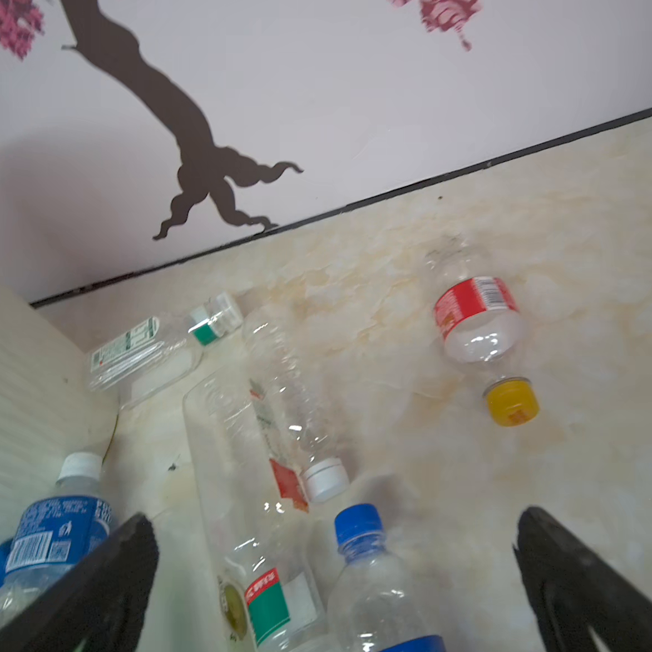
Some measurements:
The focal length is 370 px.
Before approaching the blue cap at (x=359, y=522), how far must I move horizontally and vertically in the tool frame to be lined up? Right: 17 millimetres and down: 127 millimetres.
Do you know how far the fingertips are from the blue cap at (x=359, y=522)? Approximately 159 millimetres.
